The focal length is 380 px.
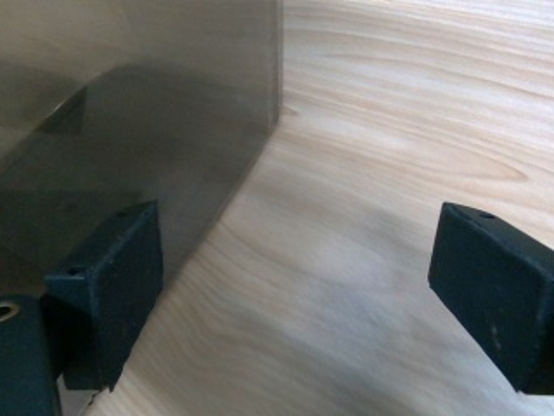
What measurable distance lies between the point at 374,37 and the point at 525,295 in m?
0.176

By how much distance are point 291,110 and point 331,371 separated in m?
0.118

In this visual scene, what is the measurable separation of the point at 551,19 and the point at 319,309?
196 millimetres

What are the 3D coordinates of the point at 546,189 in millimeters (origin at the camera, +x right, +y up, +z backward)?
(100, 7, -143)

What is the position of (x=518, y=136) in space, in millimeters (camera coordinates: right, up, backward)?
(99, 30, -159)

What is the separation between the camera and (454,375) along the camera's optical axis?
112 mm

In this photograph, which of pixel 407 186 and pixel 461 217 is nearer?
pixel 461 217

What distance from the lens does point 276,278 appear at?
5.30 inches

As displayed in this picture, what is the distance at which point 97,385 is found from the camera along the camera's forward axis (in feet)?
0.214

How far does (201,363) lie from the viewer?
4.75 inches

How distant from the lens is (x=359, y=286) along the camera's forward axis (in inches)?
5.10

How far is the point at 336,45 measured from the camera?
0.681 feet

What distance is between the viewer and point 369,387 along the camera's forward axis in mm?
112

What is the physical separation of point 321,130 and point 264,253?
0.217ft

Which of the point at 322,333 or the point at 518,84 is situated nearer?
the point at 322,333

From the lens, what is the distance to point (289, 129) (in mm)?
175

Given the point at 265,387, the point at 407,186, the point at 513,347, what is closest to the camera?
the point at 513,347

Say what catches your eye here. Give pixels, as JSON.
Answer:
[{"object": "box wall", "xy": [82, 104]}]
